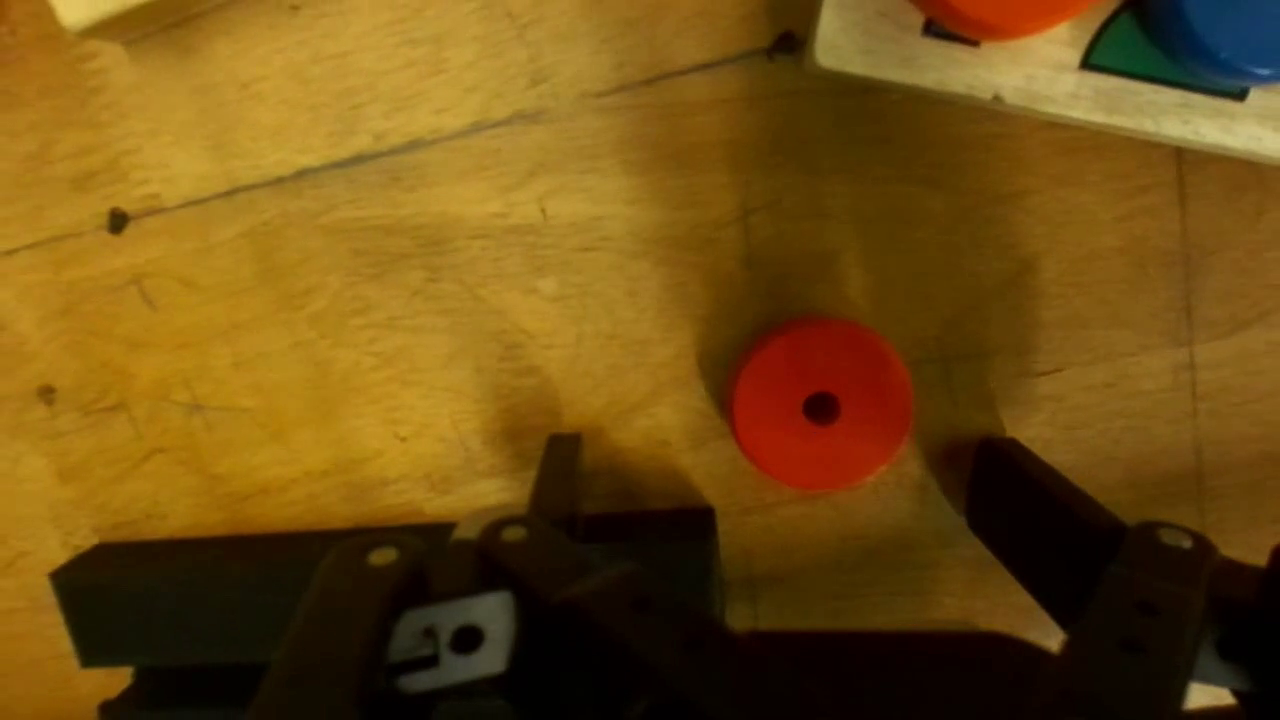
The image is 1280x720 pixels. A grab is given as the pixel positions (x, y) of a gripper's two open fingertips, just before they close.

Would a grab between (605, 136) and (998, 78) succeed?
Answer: No

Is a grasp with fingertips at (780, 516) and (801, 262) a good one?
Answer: Yes

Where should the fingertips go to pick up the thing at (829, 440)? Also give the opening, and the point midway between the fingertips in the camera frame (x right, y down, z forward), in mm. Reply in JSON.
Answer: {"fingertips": [[689, 455], [949, 335]], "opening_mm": 59, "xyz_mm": [36, 7, 154]}

